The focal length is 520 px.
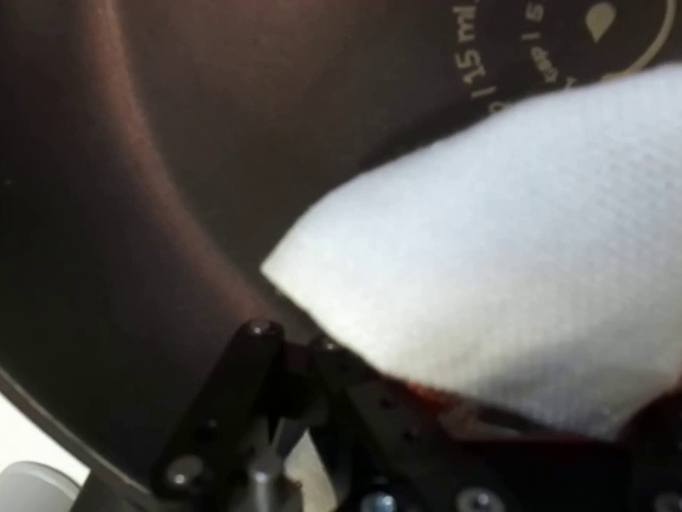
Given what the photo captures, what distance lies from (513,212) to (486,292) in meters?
0.018

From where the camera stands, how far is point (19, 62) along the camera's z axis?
14.6 cm

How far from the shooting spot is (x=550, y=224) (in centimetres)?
10.7

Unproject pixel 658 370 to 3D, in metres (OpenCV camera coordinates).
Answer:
(0.066, 0.024, 0.109)

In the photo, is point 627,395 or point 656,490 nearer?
point 656,490

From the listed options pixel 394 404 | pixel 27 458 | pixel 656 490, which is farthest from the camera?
pixel 27 458

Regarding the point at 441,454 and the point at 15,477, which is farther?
the point at 15,477

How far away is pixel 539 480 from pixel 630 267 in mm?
46

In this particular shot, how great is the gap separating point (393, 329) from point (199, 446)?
0.047 m

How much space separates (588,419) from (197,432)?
0.082 m

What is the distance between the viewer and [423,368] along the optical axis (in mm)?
115

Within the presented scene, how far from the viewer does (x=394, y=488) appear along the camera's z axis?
0.275 feet

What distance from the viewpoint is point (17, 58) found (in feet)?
0.476

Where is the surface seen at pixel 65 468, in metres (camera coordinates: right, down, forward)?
(-0.132, 0.101, 0.248)

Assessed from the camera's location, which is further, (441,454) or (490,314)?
(490,314)

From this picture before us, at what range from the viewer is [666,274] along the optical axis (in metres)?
0.105

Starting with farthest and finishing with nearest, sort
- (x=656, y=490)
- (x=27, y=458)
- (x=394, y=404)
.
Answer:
(x=27, y=458) → (x=394, y=404) → (x=656, y=490)

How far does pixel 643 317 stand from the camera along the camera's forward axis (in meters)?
0.107

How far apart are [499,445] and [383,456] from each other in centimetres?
2.5

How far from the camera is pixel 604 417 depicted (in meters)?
0.112

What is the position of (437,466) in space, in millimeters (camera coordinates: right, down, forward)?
(15, 34, 83)

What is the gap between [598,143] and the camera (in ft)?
0.344

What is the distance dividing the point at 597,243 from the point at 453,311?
3.2 cm
